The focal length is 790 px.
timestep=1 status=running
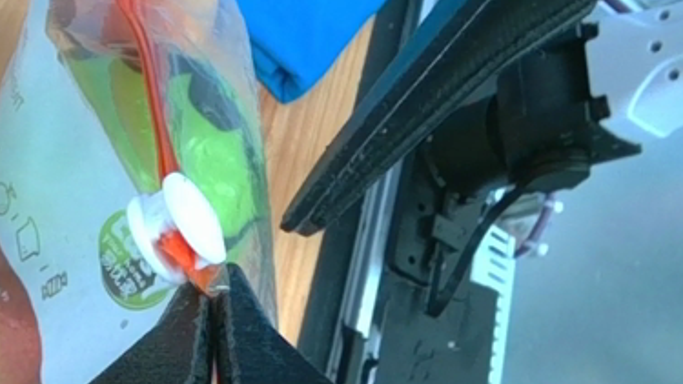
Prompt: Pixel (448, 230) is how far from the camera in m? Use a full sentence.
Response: From the viewpoint of this photo, pixel (448, 230) is 0.559 m away.

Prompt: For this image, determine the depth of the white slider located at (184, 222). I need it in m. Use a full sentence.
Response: Seen from the camera, the white slider located at (184, 222) lies at a depth of 0.119 m.

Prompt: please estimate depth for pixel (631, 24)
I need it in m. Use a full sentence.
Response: Pixel (631, 24) sits 0.459 m from the camera.

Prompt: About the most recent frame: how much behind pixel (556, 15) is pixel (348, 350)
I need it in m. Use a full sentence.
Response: The additional distance from the camera to pixel (348, 350), beyond pixel (556, 15), is 0.392 m.

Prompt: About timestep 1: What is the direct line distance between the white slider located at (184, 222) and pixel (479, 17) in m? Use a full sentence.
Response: distance from the white slider located at (184, 222) to pixel (479, 17) is roughly 0.052 m

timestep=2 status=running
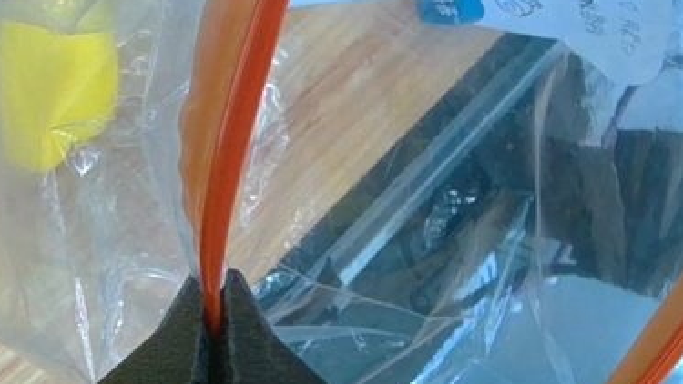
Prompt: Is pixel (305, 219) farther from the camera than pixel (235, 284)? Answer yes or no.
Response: yes

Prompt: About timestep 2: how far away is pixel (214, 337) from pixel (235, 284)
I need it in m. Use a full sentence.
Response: The vector from pixel (235, 284) to pixel (214, 337) has a length of 0.024 m.

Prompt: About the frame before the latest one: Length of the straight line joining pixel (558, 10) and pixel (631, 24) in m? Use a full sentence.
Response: Between pixel (558, 10) and pixel (631, 24), the distance is 0.377 m.

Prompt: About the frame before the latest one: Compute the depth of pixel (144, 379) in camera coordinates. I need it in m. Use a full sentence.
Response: The estimated depth of pixel (144, 379) from the camera is 0.090 m.

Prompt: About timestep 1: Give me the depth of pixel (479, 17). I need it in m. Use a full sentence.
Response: Pixel (479, 17) is at a depth of 0.112 m.

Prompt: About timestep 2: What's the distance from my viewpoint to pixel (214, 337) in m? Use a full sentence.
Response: The camera depth at pixel (214, 337) is 0.112 m.

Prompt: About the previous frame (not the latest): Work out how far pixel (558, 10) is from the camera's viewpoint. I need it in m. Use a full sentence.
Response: The estimated depth of pixel (558, 10) from the camera is 0.111 m.

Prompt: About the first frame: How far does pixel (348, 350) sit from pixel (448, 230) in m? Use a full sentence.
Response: Taking depth into account, pixel (448, 230) and pixel (348, 350) are 0.115 m apart.

